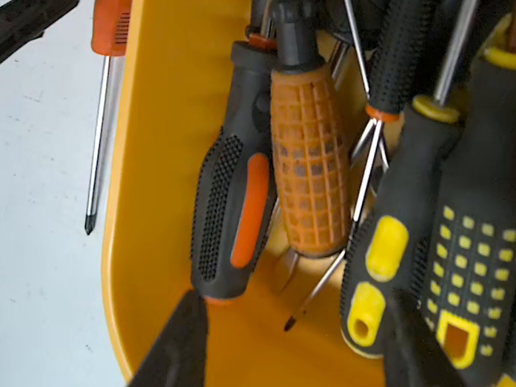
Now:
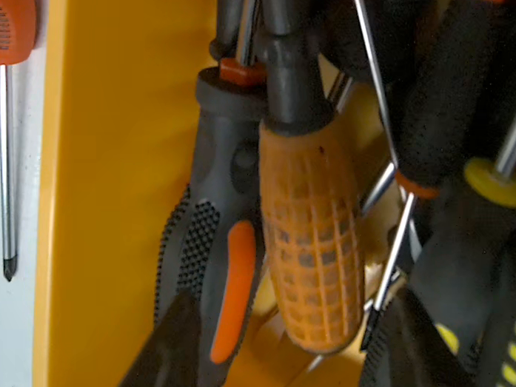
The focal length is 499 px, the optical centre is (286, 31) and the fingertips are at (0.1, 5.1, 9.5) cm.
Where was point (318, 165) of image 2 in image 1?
[309, 96]
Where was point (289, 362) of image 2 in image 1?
[296, 295]
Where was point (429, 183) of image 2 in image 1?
[390, 112]
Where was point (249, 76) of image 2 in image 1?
[268, 42]
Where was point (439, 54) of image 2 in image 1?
[393, 13]
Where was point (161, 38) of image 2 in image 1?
[209, 19]
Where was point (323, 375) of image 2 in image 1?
[322, 299]
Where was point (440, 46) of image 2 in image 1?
[394, 7]
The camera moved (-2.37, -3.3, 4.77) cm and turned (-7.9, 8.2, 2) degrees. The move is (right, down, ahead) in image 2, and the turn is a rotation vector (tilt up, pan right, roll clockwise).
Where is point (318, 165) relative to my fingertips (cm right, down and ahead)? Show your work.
Same point in image 1: (309, 96)
Lens distortion: small
Corrected for the turn = (309, 96) rotated by (7.9, -8.2, -2) degrees = (238, 27)
Disparity in y = 27 - 165 = -138 px
Pixels from centre = 27 - 31 = -4 px
Depth = (focal length × move down - pixels from centre × move ahead) / disparity = (499 × (-3.3) - (-4) × 4.77) / (-138) = (-1646.7 - (-19.08)) / (-138) = -1627.62 / (-138) = 11.8 cm
Right of the camera ≈ 0.8 cm
Down from the camera ≈ 3.0 cm
From the fingertips = (right, down, depth) - fingertips = (0.8, 3.0, 11.8) - (0.1, 5.1, 9.5) = (0.7, -2.1, 2.3) cm
Is that point where the fingertips would close? no
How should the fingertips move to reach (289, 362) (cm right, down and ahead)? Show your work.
Same point in image 1: (296, 295)
Lens distortion: small
Corrected for the turn = (296, 295) rotated by (7.9, -8.2, -2) degrees = (233, 214)
Disparity in y = 214 - 362 = -148 px
Pixels from centre = 214 - 31 = 183 px
Depth = (focal length × move down - pixels from centre × move ahead) / disparity = (499 × (-3.3) - 183 × 4.77) / (-148) = (-1646.7 - 872.91) / (-148) = -2519.61 / (-148) = 17.0 cm
Right of the camera ≈ 0.1 cm
Down from the camera ≈ 10.6 cm
From the fingertips = (right, down, depth) - fingertips = (0.1, 10.6, 17.0) - (0.1, 5.1, 9.5) = (0.0, 5.5, 7.5) cm
Is that point where the fingertips would close? no
